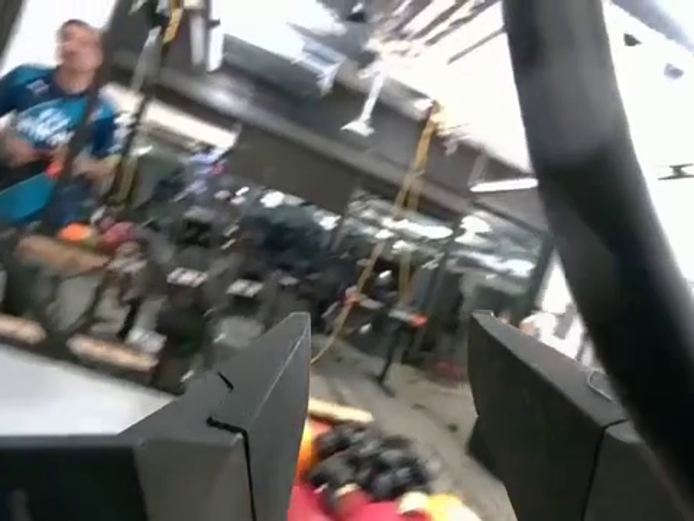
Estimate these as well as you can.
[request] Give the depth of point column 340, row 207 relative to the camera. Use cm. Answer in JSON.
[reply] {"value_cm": 393.7}
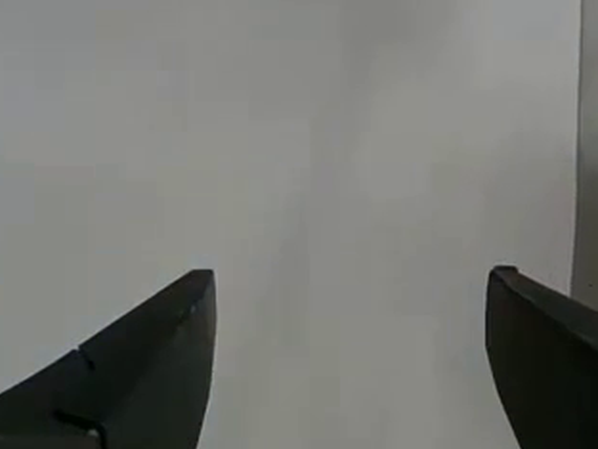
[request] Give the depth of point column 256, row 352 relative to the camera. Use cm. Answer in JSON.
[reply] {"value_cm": 20.3}
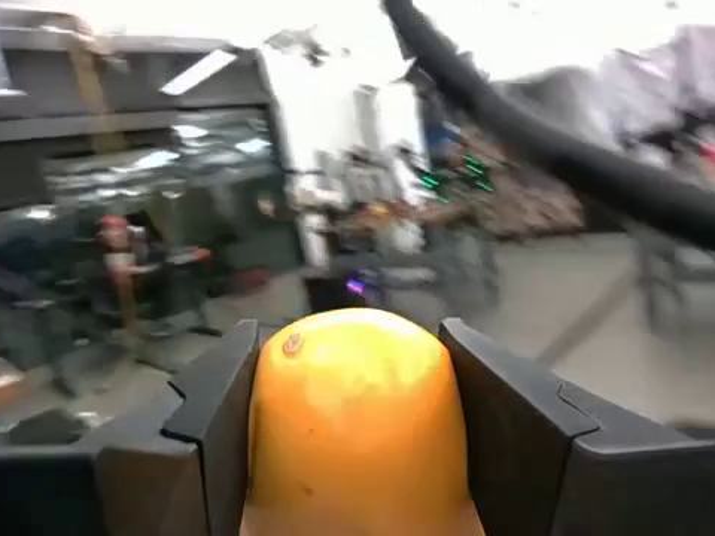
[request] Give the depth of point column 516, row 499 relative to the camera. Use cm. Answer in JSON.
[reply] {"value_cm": 7.5}
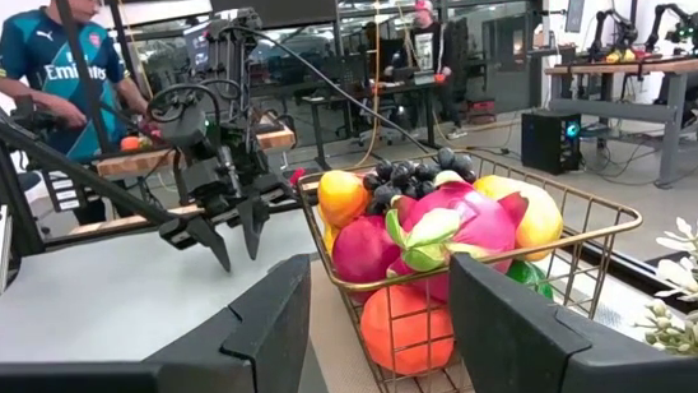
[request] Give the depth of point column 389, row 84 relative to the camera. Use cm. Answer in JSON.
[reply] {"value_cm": 415.8}
